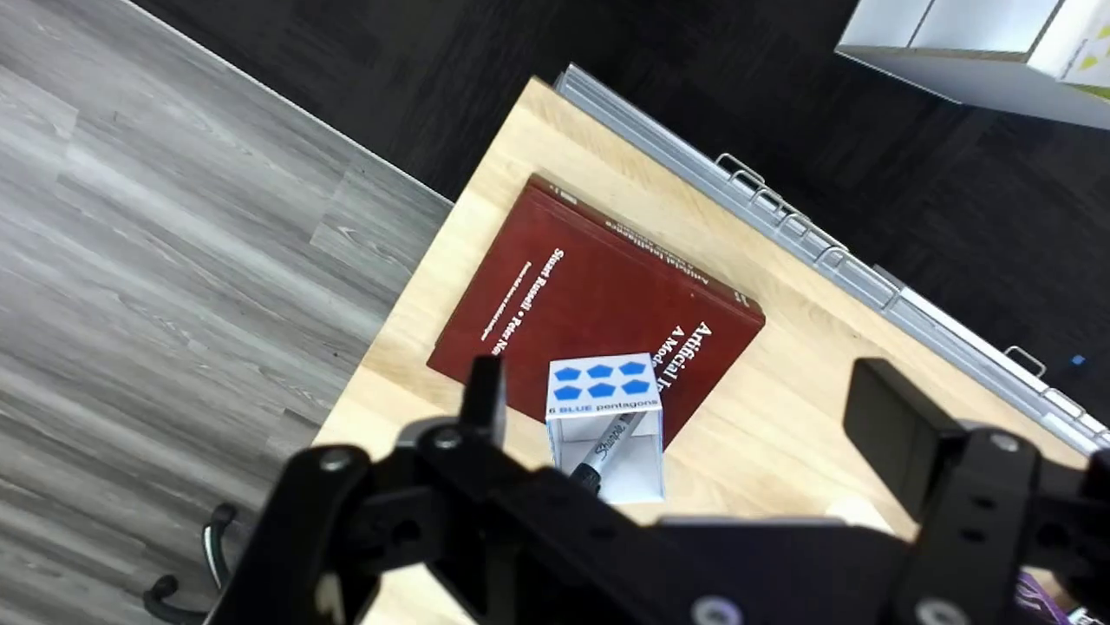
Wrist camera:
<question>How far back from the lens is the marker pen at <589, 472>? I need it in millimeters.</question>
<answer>524</answer>
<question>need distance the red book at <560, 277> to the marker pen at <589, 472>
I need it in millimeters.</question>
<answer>166</answer>
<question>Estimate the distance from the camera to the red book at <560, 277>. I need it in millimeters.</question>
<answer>548</answer>
